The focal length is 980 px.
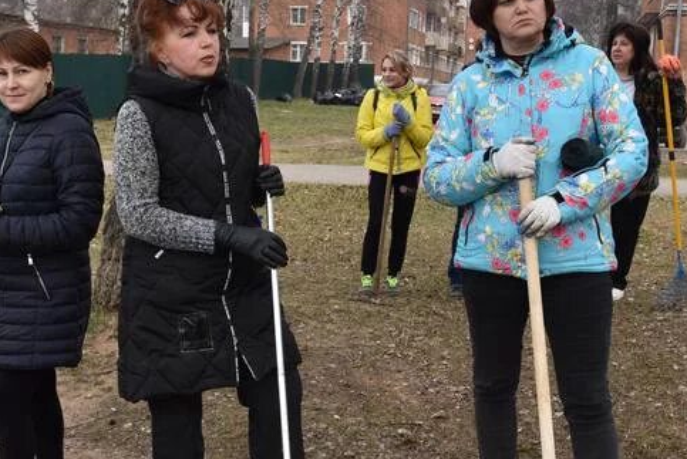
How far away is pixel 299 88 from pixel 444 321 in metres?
33.6

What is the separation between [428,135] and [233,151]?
12.6 ft

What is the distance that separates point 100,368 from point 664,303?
12.5ft

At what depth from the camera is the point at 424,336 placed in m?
5.97

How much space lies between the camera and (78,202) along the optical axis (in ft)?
10.2

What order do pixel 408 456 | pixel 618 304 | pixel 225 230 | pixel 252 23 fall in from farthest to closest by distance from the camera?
pixel 252 23, pixel 618 304, pixel 408 456, pixel 225 230

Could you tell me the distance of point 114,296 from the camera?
19.4 feet

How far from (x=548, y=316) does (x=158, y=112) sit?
137 centimetres

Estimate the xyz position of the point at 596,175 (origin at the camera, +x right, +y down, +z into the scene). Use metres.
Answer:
(0.73, -0.15, 2.92)

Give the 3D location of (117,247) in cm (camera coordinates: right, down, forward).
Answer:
(-137, 11, 584)

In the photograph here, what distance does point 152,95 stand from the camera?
9.89 ft

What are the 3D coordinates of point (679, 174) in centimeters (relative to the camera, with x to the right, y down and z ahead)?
(476, -77, 1442)

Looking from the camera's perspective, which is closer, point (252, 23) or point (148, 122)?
point (148, 122)

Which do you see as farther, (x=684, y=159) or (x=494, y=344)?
(x=684, y=159)

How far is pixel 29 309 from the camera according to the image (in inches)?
123

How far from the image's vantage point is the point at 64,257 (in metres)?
3.16

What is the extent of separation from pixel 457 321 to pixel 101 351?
7.38 feet

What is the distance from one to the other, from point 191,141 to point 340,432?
6.24 feet

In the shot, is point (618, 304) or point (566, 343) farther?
point (618, 304)

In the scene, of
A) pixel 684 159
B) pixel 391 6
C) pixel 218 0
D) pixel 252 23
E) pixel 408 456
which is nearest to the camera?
pixel 408 456

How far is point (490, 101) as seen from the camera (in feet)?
10.2

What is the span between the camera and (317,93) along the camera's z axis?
4112 cm

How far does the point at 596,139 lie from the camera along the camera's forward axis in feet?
10.1
